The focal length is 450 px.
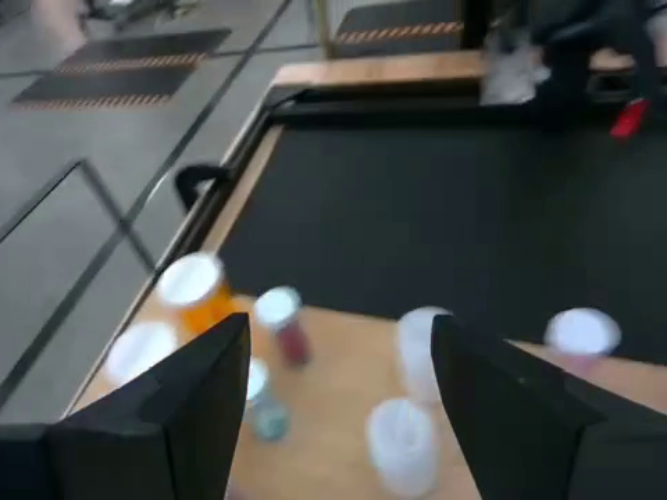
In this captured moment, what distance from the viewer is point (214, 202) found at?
1.686 feet

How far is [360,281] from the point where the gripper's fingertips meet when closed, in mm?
306

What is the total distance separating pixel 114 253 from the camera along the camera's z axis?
1.771m

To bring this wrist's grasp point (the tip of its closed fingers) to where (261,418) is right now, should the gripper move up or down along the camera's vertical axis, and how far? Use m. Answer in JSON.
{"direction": "down", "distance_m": 0.086}

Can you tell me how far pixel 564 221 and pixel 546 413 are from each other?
1.323ft

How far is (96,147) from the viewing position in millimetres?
2388

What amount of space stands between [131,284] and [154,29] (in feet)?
8.725

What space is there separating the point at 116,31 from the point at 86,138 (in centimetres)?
166.2

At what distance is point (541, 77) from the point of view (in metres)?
0.531

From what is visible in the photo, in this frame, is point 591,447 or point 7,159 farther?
point 7,159

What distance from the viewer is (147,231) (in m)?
1.834

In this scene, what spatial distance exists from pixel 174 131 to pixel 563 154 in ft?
7.315

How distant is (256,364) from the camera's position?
0.252 metres

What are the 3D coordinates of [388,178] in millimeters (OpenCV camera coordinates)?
(60, -79, 506)

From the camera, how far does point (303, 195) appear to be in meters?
0.511

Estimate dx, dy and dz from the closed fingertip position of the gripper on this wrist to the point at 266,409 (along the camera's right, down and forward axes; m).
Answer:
(-0.044, 0.078, 0.164)

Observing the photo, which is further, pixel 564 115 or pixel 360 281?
pixel 564 115

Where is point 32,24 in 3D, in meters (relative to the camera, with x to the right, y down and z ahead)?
(-2.912, -2.189, 4.131)

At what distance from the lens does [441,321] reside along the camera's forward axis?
104 mm

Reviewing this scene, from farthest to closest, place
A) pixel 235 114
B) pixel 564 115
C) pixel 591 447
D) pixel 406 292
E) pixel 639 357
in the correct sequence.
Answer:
pixel 235 114, pixel 564 115, pixel 406 292, pixel 639 357, pixel 591 447

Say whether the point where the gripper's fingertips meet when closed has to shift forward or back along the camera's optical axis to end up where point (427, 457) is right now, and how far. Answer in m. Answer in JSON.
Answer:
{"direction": "forward", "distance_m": 0.125}

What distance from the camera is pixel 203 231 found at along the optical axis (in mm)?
488

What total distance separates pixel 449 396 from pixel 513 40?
621 millimetres

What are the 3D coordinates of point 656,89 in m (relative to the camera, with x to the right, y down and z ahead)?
(0.196, -0.098, 0.287)

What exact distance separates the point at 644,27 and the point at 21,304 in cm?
200.0

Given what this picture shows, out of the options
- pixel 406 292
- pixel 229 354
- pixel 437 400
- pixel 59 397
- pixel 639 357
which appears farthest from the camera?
pixel 59 397

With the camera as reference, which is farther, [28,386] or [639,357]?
[28,386]
